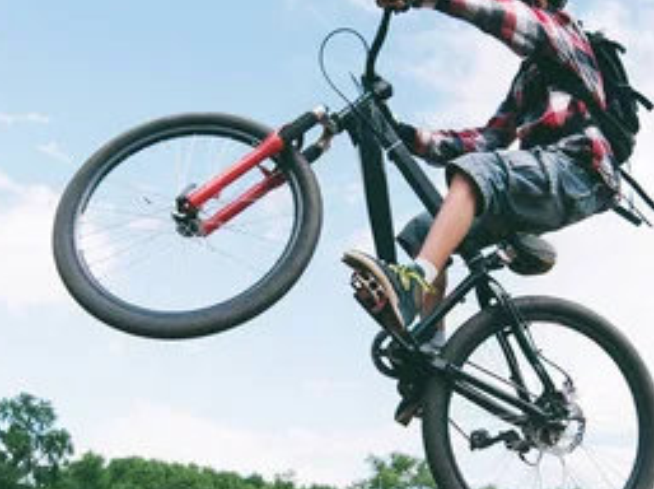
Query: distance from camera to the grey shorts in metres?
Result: 2.61 meters
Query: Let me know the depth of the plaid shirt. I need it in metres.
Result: 2.82 meters
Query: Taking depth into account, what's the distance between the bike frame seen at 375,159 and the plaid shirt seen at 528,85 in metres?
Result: 0.47 meters
